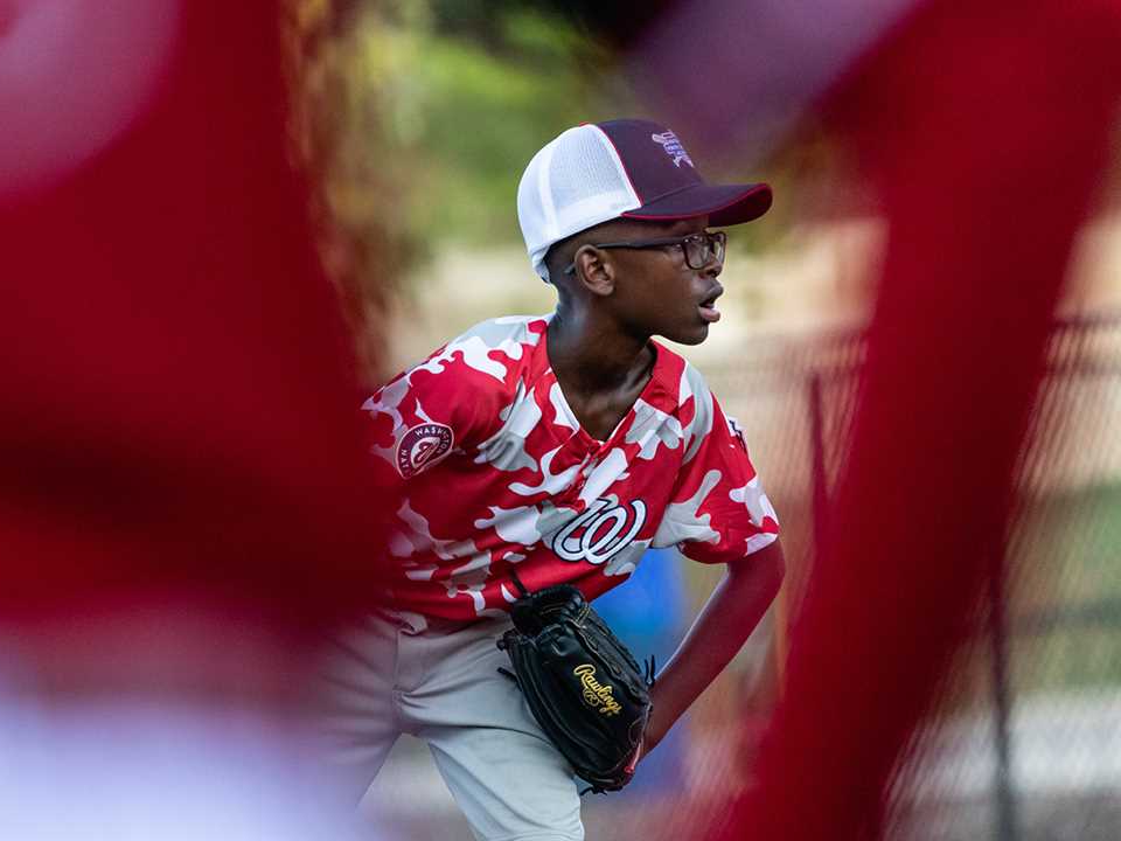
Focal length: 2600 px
* **the baseball cap depth value:** 2.60 m
* **the red camouflage jersey range from camera:** 2.61 m
* **the baseball cap or the eyeglasses larger:** the baseball cap
